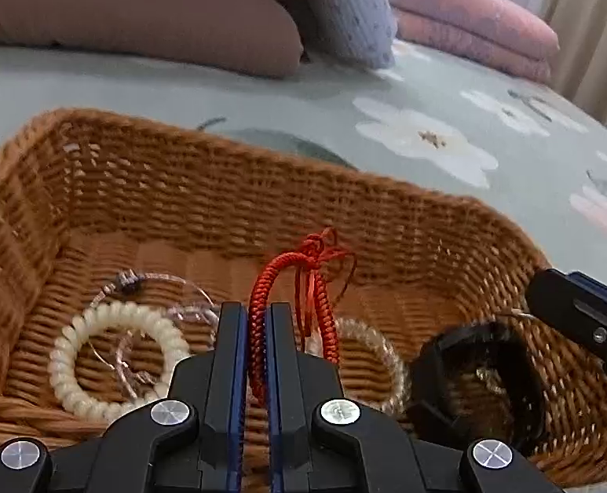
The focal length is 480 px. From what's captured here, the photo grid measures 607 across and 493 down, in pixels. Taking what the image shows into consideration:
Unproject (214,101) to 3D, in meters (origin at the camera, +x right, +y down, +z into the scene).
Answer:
(-0.087, -0.143, 0.459)

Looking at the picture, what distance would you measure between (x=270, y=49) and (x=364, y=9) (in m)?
0.170

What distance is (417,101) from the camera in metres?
0.686

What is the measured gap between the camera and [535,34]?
124.7 cm

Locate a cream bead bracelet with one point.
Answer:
[117, 364]

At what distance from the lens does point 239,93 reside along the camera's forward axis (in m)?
0.497

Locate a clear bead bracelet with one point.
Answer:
[376,348]

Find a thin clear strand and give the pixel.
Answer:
(160,290)

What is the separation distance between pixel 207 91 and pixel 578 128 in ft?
3.083

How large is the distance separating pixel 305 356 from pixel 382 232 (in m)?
0.181

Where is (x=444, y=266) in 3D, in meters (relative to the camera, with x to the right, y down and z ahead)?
(0.087, 0.014, 0.294)

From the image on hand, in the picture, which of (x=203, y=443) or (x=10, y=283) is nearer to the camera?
(x=203, y=443)

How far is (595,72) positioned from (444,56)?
105.2 cm

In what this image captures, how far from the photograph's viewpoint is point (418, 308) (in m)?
0.277

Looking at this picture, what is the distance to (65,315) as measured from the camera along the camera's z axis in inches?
7.60

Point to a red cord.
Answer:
(305, 293)

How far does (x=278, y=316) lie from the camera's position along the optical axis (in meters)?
0.117

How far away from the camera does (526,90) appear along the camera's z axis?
3.873 ft

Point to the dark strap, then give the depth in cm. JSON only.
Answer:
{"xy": [478, 380], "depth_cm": 21.4}

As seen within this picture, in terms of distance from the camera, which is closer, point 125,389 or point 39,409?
point 39,409

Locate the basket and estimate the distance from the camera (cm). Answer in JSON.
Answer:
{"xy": [19, 203], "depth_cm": 18.4}

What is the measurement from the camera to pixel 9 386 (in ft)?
0.517

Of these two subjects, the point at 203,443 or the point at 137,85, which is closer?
the point at 203,443
